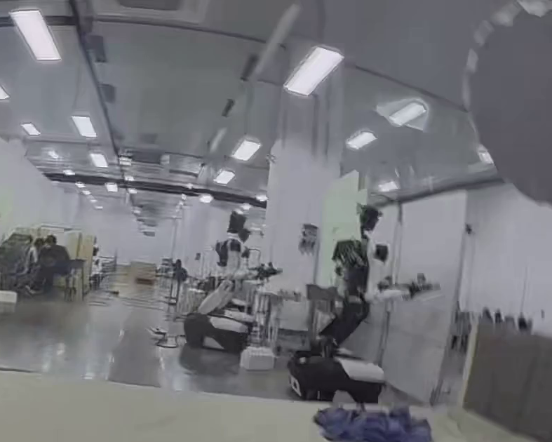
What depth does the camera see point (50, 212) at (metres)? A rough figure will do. 7.2
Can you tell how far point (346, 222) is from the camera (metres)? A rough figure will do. 4.6
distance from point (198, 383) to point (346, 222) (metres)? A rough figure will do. 2.5
